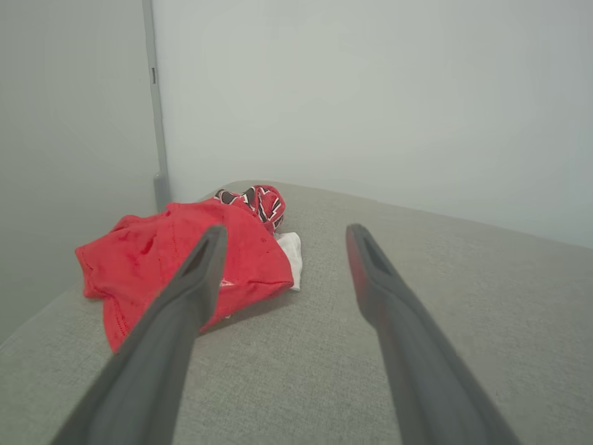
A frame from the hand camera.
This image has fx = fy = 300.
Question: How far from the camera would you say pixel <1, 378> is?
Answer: 23.2 cm

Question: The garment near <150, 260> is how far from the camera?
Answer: 30.9 cm

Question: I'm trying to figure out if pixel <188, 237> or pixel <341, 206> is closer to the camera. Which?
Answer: pixel <188, 237>

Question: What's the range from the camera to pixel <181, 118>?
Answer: 78.4 cm

